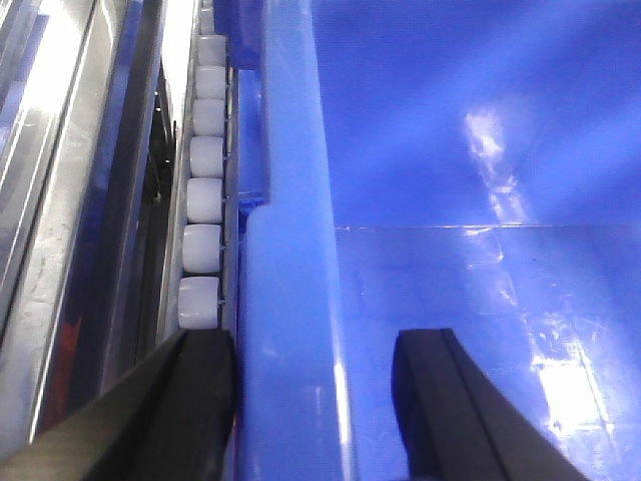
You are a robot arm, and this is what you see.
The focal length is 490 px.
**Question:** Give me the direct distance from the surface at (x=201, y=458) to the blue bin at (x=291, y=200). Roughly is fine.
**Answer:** 6 centimeters

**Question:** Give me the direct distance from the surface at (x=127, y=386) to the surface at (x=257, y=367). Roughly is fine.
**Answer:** 2 centimeters

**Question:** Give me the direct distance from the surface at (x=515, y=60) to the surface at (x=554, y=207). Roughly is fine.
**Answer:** 13 centimeters

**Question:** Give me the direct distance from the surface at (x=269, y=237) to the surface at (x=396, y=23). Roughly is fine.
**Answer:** 14 centimeters

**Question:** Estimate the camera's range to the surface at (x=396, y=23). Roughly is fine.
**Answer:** 21 centimeters

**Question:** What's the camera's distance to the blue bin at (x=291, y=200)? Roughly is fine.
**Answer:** 12 centimeters

